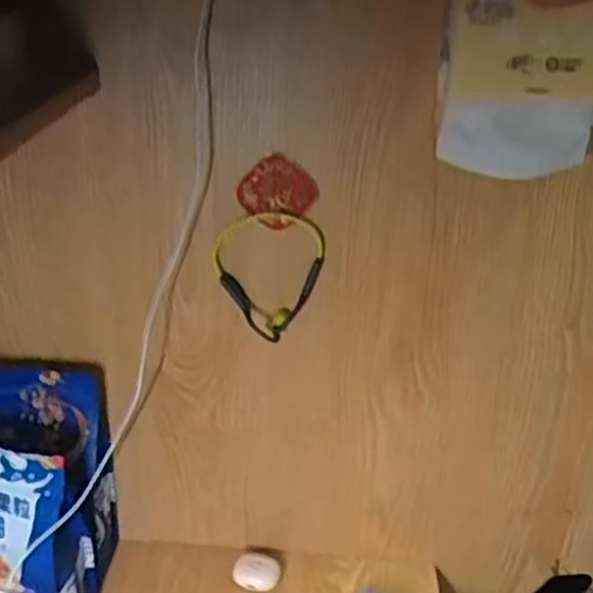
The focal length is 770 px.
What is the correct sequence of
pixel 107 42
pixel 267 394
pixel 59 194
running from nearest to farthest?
pixel 107 42, pixel 59 194, pixel 267 394

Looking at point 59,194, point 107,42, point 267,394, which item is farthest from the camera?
point 267,394

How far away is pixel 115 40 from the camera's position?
0.67m

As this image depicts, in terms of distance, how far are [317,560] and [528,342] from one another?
354 mm

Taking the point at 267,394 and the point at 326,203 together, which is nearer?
the point at 326,203

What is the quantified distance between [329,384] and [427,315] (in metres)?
0.12

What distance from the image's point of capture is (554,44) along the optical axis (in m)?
0.61

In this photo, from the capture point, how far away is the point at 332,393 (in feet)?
2.67

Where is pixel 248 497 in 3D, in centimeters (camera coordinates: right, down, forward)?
(-5.5, 23.2, 88.8)

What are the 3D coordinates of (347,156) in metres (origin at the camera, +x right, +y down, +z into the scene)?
(0.046, -0.125, 0.697)

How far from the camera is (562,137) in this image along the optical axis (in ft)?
2.16

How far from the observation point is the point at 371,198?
28.49 inches

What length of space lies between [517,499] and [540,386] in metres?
0.15

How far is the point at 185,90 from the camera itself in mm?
695

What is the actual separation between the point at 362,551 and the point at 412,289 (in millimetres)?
342

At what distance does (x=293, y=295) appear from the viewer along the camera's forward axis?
0.78 metres

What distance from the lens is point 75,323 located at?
2.622 feet

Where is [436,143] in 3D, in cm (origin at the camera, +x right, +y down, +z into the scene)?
(12.2, -13.4, 68.2)

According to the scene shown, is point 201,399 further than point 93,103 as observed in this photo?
Yes

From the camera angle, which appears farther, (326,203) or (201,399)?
(201,399)

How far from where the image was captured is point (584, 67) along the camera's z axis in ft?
1.92

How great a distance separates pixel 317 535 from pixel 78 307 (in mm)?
384

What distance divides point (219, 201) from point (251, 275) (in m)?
0.08
